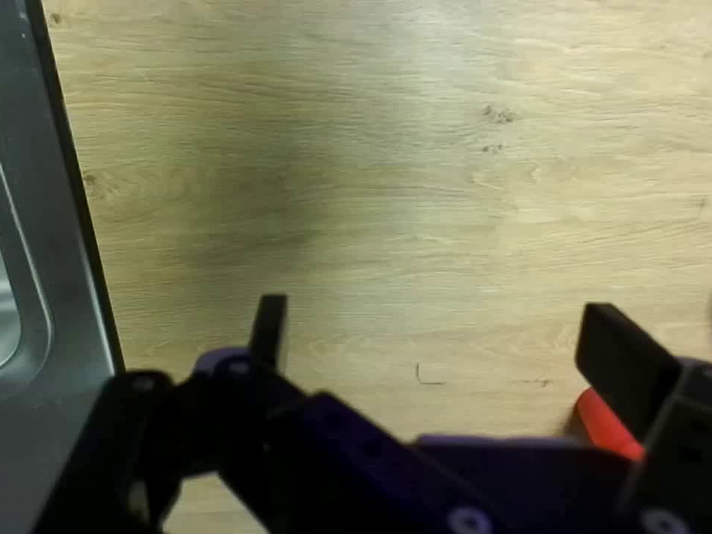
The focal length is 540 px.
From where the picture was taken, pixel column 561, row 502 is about 8 cm away.
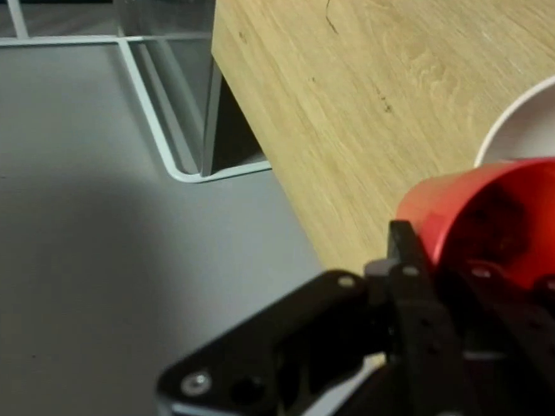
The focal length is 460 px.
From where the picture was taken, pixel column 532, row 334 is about 9 cm away.
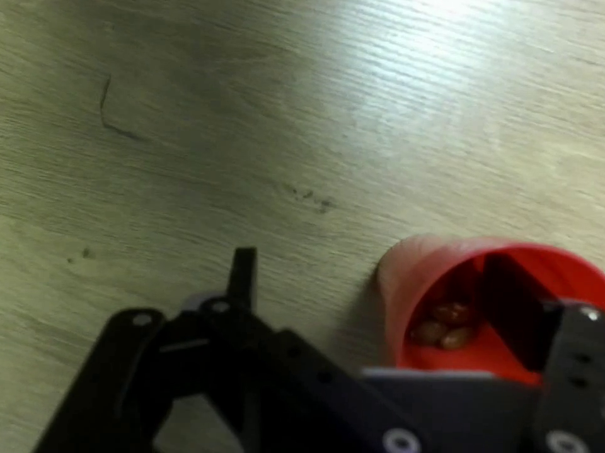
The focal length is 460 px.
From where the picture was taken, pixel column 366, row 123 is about 25 cm away.
